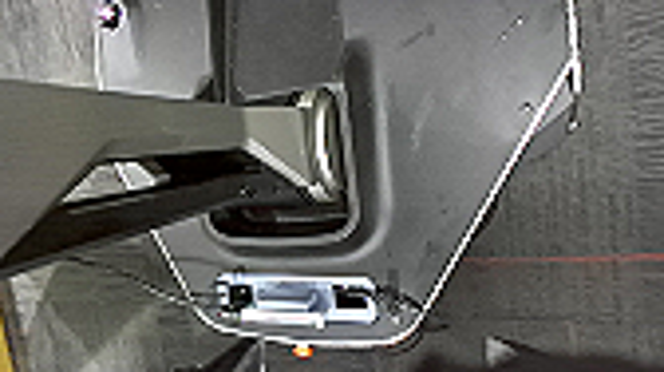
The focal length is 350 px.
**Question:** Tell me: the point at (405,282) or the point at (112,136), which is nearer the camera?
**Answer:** the point at (112,136)

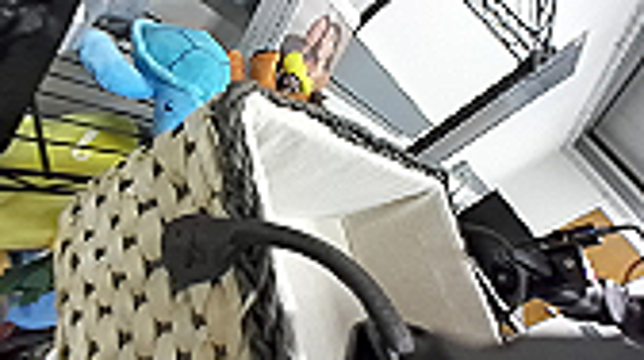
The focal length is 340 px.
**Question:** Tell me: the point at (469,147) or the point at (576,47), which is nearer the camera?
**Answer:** the point at (576,47)

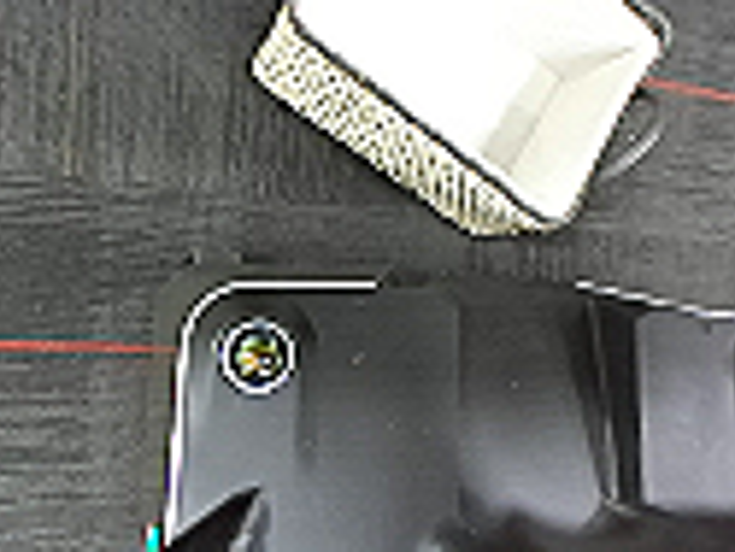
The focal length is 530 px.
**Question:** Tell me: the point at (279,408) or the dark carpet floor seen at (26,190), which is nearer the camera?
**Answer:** the point at (279,408)

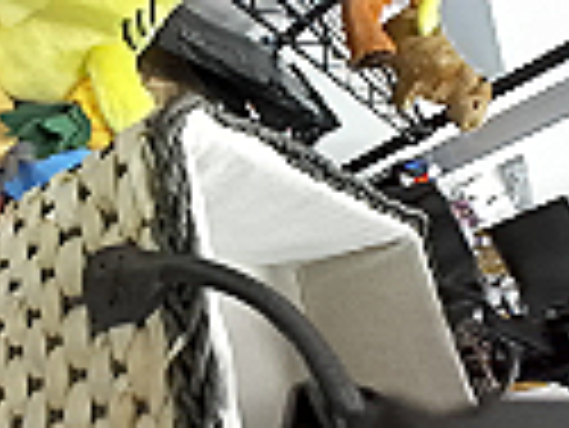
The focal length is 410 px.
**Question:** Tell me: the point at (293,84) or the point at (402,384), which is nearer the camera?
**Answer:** the point at (402,384)

